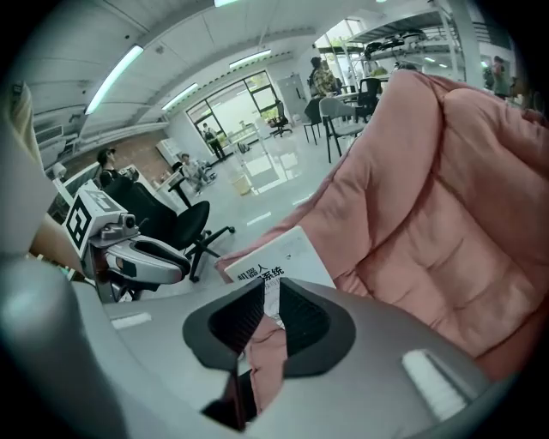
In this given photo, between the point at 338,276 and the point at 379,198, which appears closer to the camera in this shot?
the point at 379,198

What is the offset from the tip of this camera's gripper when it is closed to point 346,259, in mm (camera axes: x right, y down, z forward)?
(183, 49, 167)

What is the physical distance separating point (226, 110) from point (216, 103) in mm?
441

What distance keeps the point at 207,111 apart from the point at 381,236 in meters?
5.64

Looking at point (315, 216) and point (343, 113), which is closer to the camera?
point (315, 216)

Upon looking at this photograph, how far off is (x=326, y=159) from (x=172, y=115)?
563.3 cm

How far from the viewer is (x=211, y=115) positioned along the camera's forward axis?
144.10 inches

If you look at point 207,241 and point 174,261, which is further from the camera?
point 207,241

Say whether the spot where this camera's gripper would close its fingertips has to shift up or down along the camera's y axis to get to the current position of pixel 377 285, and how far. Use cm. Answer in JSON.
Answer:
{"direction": "down", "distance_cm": 10.8}

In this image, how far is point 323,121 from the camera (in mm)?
1112

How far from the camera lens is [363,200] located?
0.23 m

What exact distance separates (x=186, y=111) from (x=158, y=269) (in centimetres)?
588.4

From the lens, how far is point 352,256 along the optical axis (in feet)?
0.89

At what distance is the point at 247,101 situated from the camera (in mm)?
3540

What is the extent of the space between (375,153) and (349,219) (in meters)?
0.14

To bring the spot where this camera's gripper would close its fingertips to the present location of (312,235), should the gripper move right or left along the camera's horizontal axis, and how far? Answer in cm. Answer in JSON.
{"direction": "right", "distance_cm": 9.2}

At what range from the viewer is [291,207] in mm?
1244

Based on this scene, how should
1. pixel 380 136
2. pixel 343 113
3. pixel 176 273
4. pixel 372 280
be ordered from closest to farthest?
pixel 176 273
pixel 380 136
pixel 372 280
pixel 343 113

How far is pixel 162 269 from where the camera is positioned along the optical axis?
119 mm

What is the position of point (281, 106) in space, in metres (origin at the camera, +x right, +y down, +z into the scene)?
(0.293, -3.354, 3.284)

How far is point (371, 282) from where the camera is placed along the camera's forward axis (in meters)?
0.25

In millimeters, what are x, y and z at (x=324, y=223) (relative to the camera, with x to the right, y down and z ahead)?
(109, 15, 259)

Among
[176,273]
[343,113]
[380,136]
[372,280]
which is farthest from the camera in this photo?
[343,113]

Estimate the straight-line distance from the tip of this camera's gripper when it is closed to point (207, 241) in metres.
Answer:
1.28

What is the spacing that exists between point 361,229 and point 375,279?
131 millimetres

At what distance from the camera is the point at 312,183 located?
1362mm

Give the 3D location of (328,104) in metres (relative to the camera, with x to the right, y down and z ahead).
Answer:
(0.637, -1.259, 1.122)
